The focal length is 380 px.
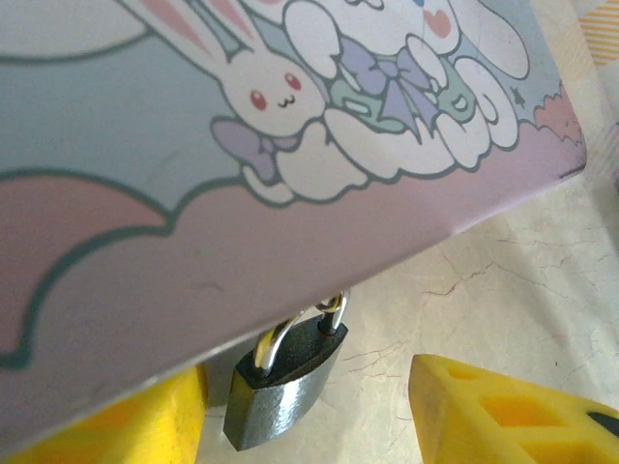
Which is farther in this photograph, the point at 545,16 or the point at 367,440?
the point at 545,16

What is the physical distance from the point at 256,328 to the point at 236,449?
2.41 inches

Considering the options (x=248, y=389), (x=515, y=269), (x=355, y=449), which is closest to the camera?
(x=248, y=389)

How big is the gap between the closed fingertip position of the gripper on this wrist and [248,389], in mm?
16

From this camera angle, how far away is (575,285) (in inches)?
10.43

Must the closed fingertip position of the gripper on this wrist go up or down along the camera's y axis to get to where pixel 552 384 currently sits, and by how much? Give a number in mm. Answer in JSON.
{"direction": "down", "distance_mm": 49}

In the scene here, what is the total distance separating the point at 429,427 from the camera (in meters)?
0.081

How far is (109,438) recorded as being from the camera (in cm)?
5.8

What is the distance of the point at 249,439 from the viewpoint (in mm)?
93

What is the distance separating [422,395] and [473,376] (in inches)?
0.54

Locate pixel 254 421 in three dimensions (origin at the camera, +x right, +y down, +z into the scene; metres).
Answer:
(-0.012, 0.045, 0.090)

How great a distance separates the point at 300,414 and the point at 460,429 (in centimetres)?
4.7

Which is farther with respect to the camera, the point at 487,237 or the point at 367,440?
the point at 487,237

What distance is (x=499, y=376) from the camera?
0.077m

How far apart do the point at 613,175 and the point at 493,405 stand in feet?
1.519

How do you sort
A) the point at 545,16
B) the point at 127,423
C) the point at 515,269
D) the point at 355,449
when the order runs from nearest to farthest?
the point at 127,423
the point at 355,449
the point at 515,269
the point at 545,16

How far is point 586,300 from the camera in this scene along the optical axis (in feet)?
0.885

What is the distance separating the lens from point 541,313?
0.733 feet

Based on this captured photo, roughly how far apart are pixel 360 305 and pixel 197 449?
7.2cm

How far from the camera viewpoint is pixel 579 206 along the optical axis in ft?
1.036

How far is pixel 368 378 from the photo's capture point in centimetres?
13.4

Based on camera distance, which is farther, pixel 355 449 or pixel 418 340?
pixel 418 340

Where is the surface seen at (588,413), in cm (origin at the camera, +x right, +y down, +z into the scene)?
(4.8, 3.0, 6.3)

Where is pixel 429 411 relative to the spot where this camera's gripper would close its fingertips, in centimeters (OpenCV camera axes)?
(2.6, 0.3, -1.2)

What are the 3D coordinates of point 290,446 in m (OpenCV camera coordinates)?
(-0.004, 0.062, 0.110)

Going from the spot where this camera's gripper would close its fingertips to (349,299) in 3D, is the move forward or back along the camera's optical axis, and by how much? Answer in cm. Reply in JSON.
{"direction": "forward", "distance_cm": 4.6}

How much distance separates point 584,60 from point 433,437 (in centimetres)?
58.2
